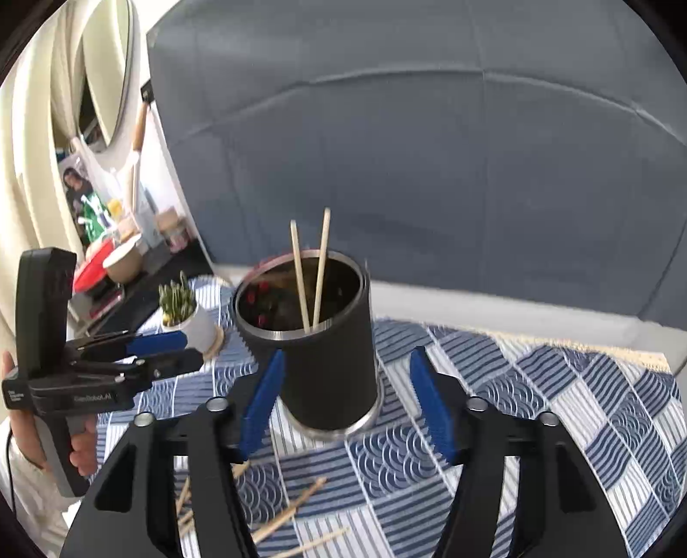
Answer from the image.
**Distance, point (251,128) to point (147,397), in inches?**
Looks like 17.2 in.

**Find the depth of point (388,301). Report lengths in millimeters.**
It's roughly 435 mm from the lens.

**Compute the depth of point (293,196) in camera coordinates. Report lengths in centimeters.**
Approximately 38.7 cm.

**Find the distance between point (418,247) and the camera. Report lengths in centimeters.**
Looks like 35.6 cm.

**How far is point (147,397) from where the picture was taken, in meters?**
Around 0.293 m.

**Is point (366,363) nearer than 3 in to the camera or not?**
Nope.

